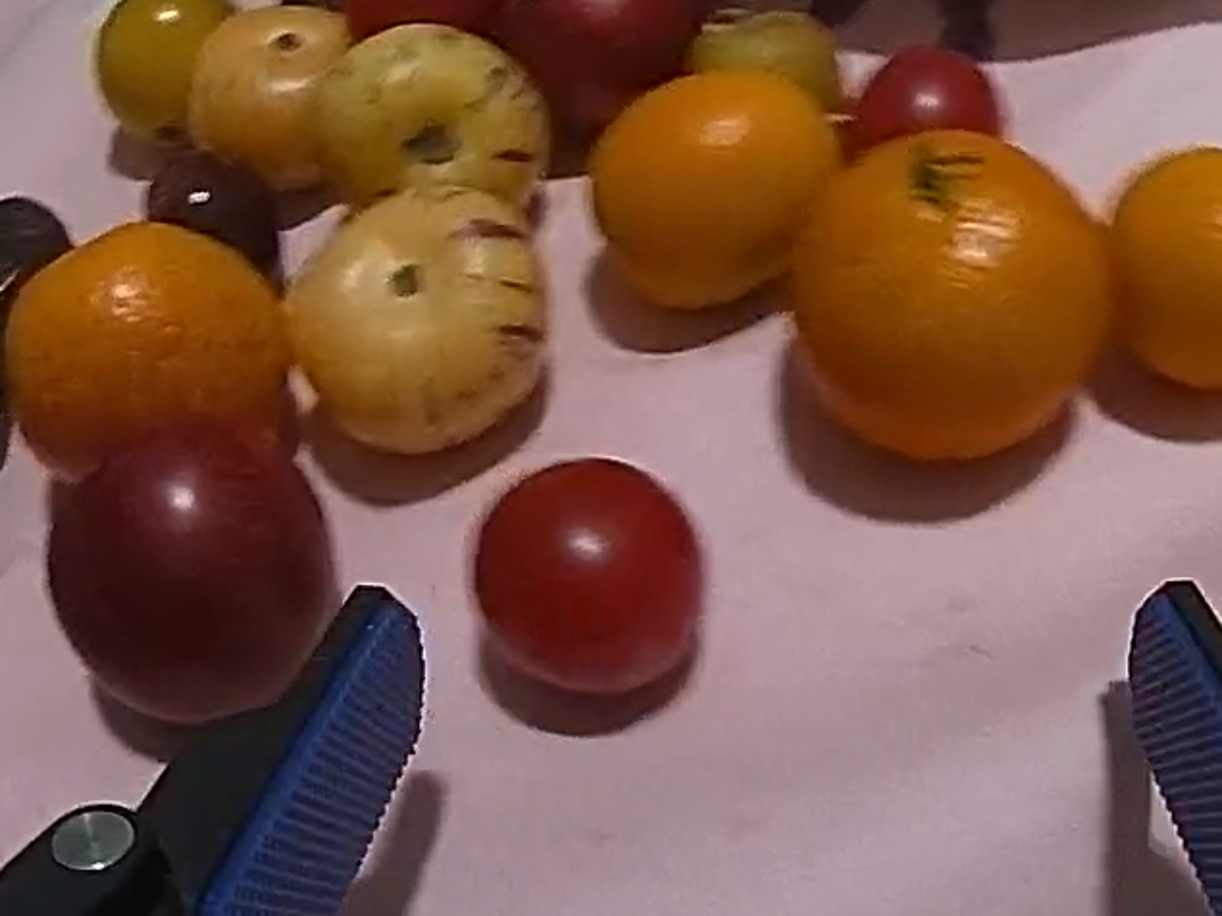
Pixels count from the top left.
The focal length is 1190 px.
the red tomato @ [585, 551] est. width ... 3 centimeters.
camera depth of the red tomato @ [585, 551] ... 14 centimeters.
